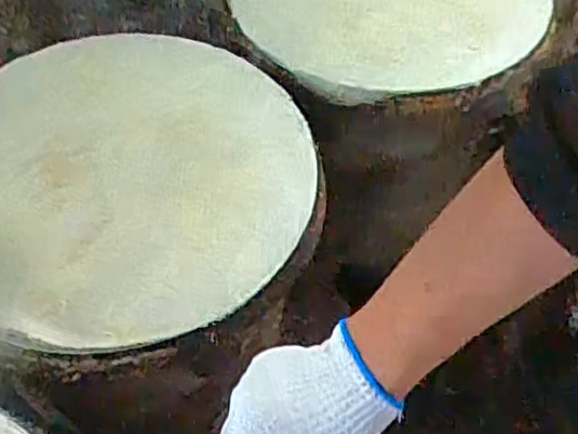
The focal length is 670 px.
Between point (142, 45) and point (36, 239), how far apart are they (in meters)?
0.28

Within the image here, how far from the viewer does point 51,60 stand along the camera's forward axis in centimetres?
72.5

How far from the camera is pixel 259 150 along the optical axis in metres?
0.67

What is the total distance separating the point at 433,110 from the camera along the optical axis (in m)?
0.76

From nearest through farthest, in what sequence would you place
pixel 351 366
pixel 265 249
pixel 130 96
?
pixel 351 366
pixel 265 249
pixel 130 96

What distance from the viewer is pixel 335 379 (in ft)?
1.40

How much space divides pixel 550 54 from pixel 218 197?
43.5 centimetres

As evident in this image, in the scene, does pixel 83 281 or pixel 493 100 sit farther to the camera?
pixel 493 100

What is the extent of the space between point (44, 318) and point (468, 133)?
508mm

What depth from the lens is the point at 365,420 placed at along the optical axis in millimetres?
419

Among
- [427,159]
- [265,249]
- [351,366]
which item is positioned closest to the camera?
[351,366]

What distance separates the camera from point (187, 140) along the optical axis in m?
0.66

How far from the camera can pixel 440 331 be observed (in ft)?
1.42

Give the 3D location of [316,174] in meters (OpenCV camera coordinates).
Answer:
(0.026, -0.041, 0.662)

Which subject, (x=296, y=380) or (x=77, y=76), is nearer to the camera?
(x=296, y=380)

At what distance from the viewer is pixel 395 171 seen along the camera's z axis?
0.84 meters

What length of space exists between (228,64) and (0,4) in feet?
1.36

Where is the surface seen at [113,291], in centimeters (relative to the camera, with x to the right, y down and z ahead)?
(-14.8, 6.3, 56.0)

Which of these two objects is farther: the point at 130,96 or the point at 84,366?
the point at 130,96

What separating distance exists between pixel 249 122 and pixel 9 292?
282mm

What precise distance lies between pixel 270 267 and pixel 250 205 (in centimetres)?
7.1

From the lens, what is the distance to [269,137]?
0.67 meters

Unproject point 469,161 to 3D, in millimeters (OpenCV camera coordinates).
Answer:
(216, -66, 825)
